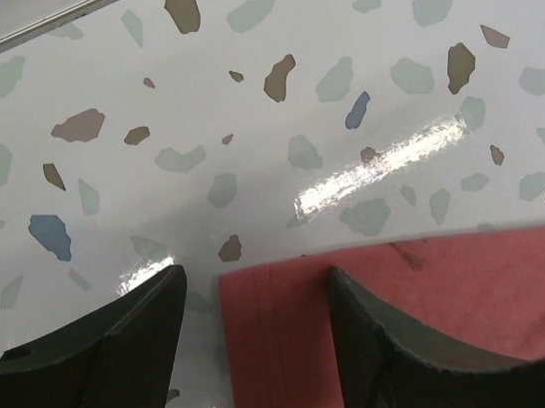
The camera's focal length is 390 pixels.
Question: How much lateral travel brings the tool tip in line with the pink cloth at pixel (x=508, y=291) in cm? A rough figure will do. Return JSON. Use signs: + is left.
Answer: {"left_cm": -10}

